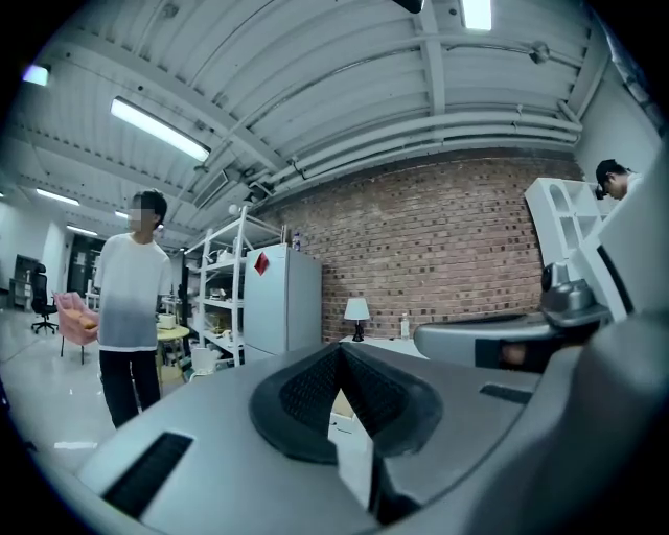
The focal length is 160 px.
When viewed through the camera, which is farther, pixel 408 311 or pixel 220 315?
pixel 220 315

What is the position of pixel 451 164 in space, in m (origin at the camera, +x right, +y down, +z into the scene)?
(1.148, -0.996, 1.196)

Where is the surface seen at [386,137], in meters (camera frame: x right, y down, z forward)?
(0.490, -1.224, 1.229)

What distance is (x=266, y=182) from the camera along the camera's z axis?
1.82 meters

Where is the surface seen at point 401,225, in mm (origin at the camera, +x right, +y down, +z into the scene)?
(612, -366, 1359)

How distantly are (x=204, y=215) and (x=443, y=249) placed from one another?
4.33 metres

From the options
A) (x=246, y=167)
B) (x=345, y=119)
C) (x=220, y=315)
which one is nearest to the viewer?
(x=345, y=119)

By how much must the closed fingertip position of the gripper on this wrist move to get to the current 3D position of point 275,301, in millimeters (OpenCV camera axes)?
(-444, 214, 992)

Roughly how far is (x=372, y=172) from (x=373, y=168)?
0.06 metres

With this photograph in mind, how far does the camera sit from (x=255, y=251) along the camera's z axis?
1282 millimetres

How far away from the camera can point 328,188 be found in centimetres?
181.0

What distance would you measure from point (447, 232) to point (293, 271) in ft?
4.34

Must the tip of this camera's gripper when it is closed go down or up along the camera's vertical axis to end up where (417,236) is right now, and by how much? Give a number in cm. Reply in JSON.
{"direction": "up", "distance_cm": 30.3}

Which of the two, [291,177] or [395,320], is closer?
[395,320]

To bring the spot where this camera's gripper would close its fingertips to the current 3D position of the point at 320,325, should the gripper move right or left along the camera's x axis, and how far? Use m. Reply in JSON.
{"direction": "left", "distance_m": 0.149}

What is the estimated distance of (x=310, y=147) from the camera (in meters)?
1.69

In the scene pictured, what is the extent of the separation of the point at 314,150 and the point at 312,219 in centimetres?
90.4

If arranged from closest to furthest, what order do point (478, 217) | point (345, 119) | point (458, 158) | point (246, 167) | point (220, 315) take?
1. point (478, 217)
2. point (458, 158)
3. point (345, 119)
4. point (220, 315)
5. point (246, 167)

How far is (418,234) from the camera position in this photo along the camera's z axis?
4.198ft

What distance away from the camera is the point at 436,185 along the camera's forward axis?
1251 mm

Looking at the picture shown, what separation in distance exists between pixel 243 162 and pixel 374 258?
217.2 cm

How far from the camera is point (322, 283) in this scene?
1638mm

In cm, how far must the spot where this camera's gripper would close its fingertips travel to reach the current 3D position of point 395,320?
132.4

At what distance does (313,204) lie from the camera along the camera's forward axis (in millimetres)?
1877

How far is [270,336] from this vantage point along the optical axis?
107.9 cm

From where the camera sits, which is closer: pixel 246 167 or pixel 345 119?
pixel 345 119

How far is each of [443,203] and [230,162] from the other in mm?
2640
